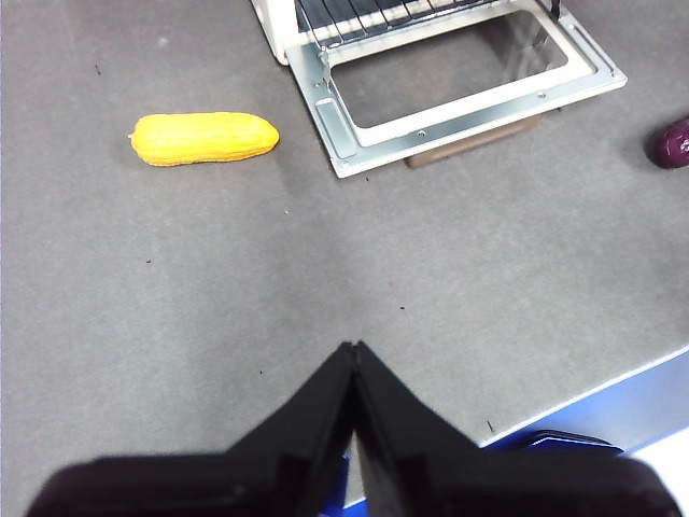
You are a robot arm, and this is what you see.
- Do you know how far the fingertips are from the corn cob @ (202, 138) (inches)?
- Approximately 15 inches.
